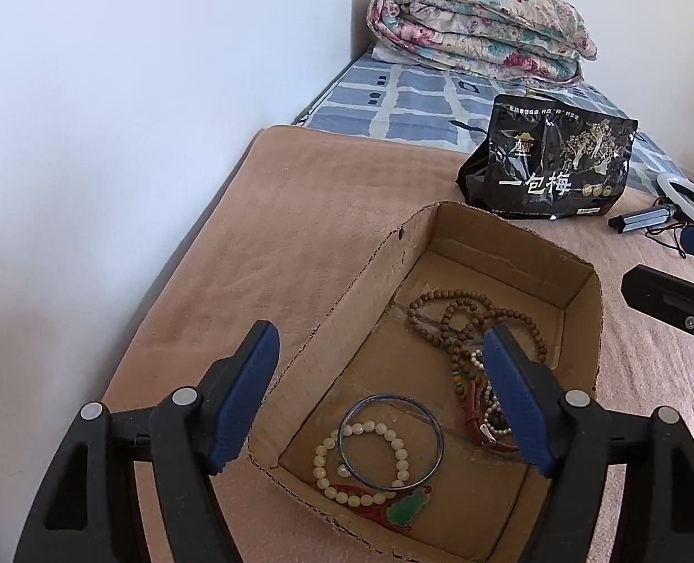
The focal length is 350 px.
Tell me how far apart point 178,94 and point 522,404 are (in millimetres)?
363

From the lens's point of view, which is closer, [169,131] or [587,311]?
[587,311]

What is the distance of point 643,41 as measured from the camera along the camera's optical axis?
84.8 cm

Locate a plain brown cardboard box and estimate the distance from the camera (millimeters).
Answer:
(581, 328), 233 millimeters

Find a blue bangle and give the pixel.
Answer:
[390,440]

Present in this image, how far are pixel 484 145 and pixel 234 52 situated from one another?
0.321m

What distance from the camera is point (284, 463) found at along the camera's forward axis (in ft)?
0.665

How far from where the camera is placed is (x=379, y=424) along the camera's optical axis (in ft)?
0.711

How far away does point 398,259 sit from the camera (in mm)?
283

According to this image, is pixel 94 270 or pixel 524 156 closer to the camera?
pixel 94 270

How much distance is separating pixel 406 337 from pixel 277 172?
27.2 centimetres

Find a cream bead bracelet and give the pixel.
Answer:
[362, 462]

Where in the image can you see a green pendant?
[408,510]

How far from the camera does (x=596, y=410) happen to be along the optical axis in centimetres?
6.5

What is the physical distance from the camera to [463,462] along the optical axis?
0.664 feet

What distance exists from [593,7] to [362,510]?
5.910 ft

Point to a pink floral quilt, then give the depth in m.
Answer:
(475, 30), 0.771 m

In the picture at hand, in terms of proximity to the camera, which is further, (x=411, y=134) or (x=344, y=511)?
(x=411, y=134)

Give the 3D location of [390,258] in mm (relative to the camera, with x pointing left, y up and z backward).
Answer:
(-34, 18, -270)

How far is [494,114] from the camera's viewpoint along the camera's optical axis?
298 millimetres

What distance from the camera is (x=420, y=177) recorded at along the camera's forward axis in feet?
1.405

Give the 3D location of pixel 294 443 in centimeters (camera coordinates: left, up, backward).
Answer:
(3.6, -10.9, -21.2)

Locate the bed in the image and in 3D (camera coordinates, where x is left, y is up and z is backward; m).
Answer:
(275, 221), at (0.077, 0.063, -0.365)
